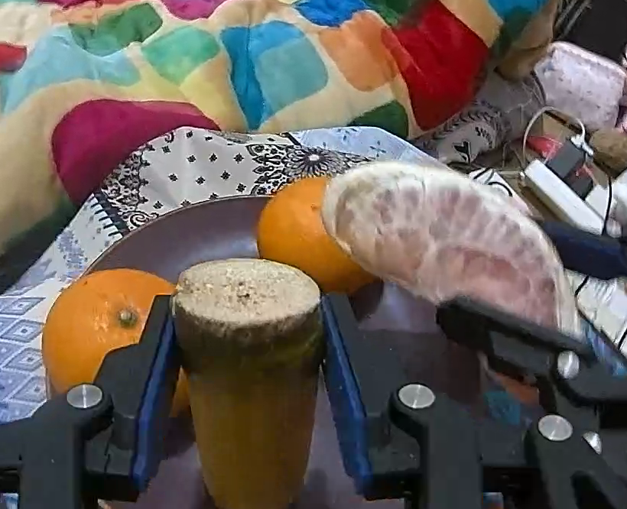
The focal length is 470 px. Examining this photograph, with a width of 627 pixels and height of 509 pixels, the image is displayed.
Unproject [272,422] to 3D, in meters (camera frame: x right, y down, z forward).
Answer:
(-0.010, 0.044, 0.117)

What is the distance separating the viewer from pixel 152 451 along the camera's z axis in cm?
7.6

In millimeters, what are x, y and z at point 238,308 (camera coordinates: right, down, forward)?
(-16, 12, 100)

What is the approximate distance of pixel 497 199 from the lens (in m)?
0.164

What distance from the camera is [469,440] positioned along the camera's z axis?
7.4cm

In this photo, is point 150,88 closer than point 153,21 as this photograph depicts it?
Yes

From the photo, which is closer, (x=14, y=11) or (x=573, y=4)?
(x=14, y=11)

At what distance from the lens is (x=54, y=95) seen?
33.3 centimetres

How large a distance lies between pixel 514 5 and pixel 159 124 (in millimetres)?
468

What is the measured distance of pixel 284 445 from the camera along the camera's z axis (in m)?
0.127

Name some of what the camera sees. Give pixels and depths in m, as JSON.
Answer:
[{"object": "oranges", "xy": [98, 322], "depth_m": 0.155}]

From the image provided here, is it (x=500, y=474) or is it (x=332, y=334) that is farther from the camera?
(x=332, y=334)

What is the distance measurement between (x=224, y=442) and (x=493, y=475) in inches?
3.01

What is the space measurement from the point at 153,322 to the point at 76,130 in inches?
11.65

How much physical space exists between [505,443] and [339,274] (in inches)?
5.74

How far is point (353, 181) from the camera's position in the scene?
0.163 meters

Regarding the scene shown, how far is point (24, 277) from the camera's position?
0.342 metres

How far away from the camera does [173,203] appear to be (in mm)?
349
